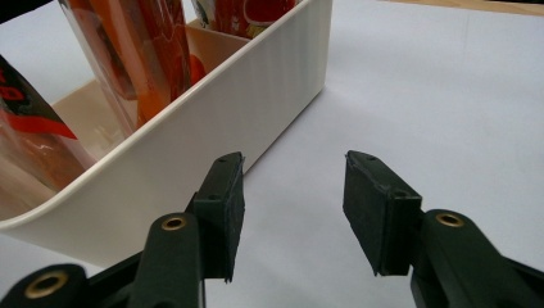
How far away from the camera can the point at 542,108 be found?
0.205 m

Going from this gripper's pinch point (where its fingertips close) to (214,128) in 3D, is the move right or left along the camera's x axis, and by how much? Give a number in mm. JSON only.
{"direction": "left", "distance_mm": 37}

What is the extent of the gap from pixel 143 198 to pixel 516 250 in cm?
18.8

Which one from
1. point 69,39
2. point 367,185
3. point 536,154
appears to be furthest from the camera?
point 69,39

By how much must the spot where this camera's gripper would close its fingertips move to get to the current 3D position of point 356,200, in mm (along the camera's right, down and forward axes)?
(19, 7, -21)

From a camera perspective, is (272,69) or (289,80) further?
(289,80)

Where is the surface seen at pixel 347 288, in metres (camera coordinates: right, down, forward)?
(0.040, 0.070, 0.145)

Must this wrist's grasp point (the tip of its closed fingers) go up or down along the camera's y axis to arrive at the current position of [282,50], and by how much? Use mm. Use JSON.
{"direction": "up", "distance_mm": 69}

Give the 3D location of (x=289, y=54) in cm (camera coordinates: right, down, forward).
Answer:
(1.1, -6.1, 16.8)

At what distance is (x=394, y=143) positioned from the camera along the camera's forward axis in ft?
0.661

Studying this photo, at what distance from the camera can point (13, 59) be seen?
385 mm

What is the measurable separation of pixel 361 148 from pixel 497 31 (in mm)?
213

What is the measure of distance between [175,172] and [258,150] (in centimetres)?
7.2

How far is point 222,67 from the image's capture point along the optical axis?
0.126 m

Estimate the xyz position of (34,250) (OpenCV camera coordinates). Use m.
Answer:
(-0.158, 0.064, 0.185)

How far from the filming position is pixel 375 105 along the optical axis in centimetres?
22.9

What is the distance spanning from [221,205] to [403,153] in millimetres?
164

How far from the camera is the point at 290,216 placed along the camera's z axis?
175mm

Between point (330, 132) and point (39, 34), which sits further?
point (39, 34)

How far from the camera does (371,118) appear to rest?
0.722ft

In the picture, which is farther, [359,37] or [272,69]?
[359,37]

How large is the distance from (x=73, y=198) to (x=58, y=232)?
15mm

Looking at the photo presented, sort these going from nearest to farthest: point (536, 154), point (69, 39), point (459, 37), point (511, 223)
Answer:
1. point (511, 223)
2. point (536, 154)
3. point (459, 37)
4. point (69, 39)

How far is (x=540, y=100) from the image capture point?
21.0 centimetres

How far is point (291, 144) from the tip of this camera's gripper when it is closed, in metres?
0.102

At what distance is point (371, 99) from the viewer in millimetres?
235

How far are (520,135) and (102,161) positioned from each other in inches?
9.93
